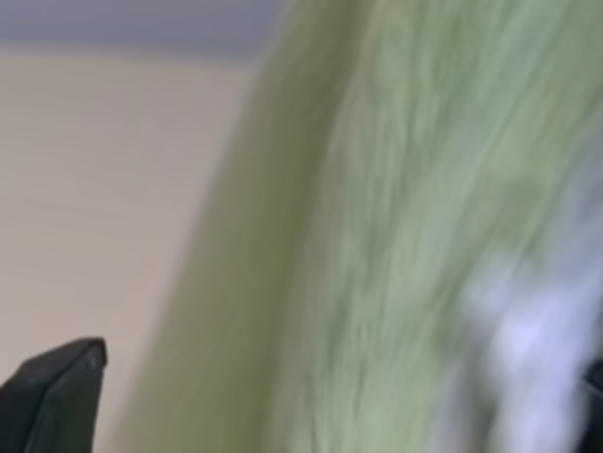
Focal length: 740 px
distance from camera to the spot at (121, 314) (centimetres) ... 41
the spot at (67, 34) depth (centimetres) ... 134
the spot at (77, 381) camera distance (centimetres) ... 10
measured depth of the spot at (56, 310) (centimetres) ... 40
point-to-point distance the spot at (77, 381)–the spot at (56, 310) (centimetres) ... 32
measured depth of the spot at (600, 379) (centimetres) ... 11
